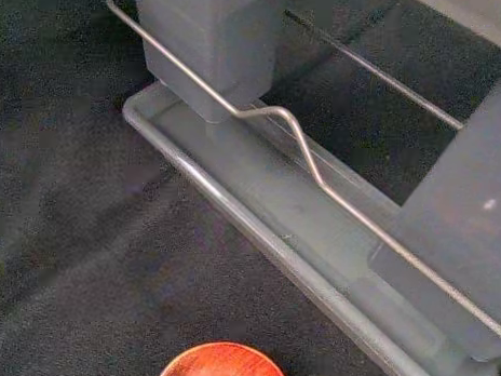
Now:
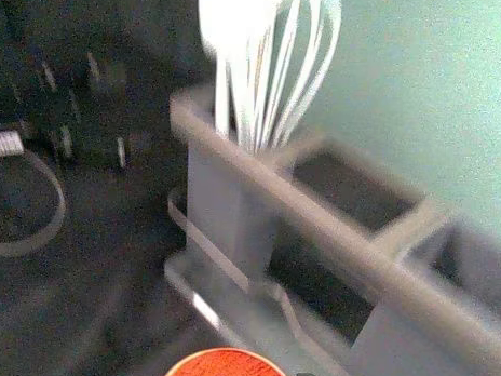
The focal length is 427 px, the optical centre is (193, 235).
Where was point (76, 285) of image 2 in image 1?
[6, 146]
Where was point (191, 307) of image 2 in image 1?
[166, 162]
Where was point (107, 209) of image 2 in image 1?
[44, 37]
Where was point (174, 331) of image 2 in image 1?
[143, 195]
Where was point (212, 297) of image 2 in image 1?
[192, 146]
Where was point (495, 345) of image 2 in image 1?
out of view
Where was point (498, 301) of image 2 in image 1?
out of view
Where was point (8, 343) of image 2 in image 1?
out of view
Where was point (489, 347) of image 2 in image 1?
out of view
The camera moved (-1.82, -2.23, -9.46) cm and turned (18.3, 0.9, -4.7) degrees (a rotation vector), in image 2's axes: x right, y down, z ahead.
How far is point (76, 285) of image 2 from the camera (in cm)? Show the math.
In image 1: (6, 146)
Lens distortion: small
With the camera's turn undone = (6, 146) rotated by (-18.3, -0.9, 4.7) degrees = (4, 268)
Disparity in x = 4 - 76 = -72 px
Pixels from centre = 4 - 193 = -189 px
Depth = (focal length × move right - pixels from centre × move ahead) / disparity = (427 × (-1.82) - (-189) × (-9.46)) / (-72) = (-777.14 - 1787.94) / (-72) = -2565.08 / (-72) = 35.6 cm
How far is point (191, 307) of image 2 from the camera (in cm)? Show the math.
In image 1: (166, 162)
Lens distortion: small
With the camera's turn undone = (166, 162) rotated by (-18.3, -0.9, 4.7) degrees = (160, 297)
Disparity in x = 160 - 191 = -31 px
Pixels from centre = 160 - 193 = -33 px
Depth = (focal length × move right - pixels from centre × move ahead) / disparity = (427 × (-1.82) - (-33) × (-9.46)) / (-31) = (-777.14 - 312.18) / (-31) = -1089.32 / (-31) = 35.1 cm
